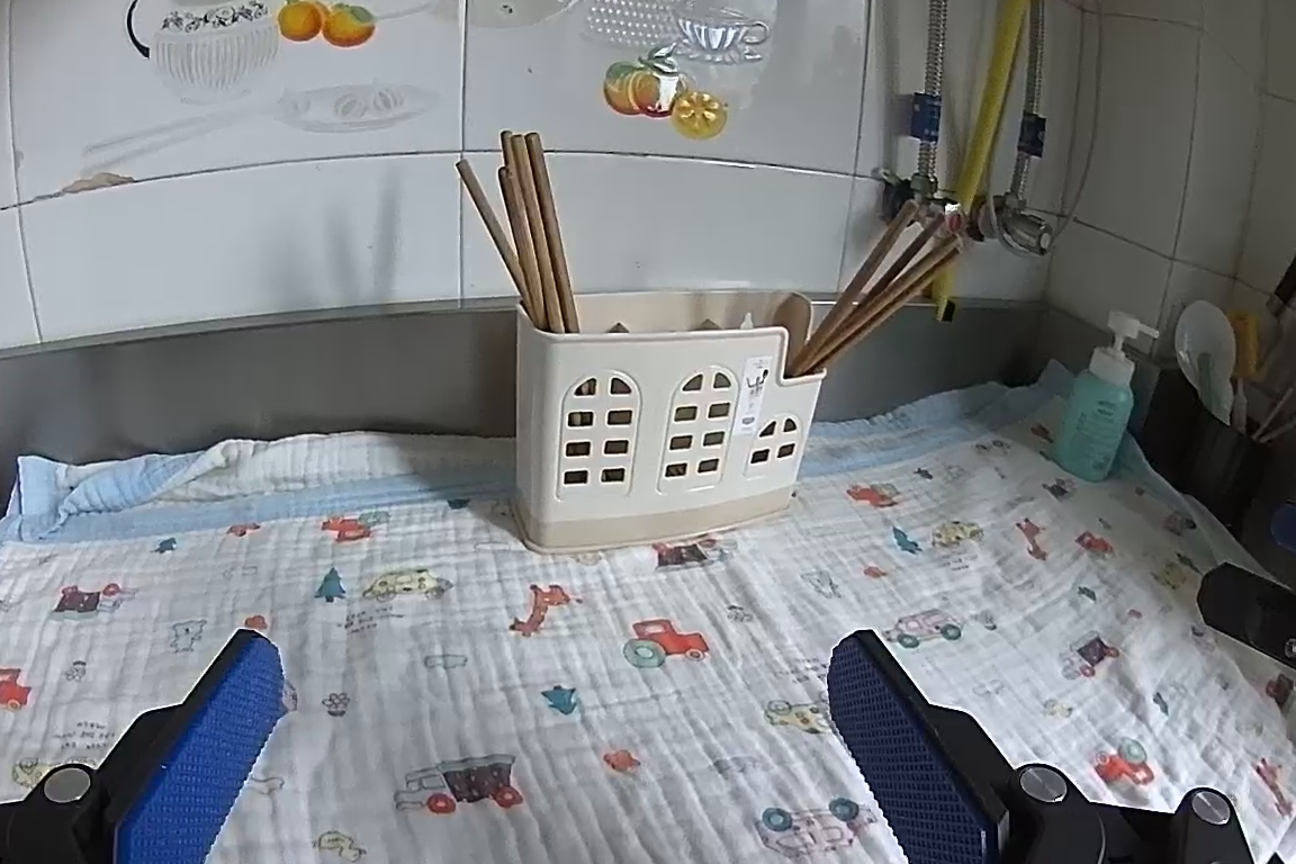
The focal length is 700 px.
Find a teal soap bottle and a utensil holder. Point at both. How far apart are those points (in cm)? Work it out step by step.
Teal soap bottle: at (1099, 407), depth ≈ 49.9 cm
Utensil holder: at (668, 428), depth ≈ 39.8 cm
Gap across the image ≈ 44.1 cm
Depth gap = 49.9 - 39.8 = 10.1 cm
Straight-line distance = sqrt(gap across the image^2 + depth gap^2) = sqrt(44.1^2 + 10.1^2) = 45.2 cm
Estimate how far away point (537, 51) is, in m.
0.425
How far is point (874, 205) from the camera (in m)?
0.547
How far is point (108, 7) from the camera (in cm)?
32.4
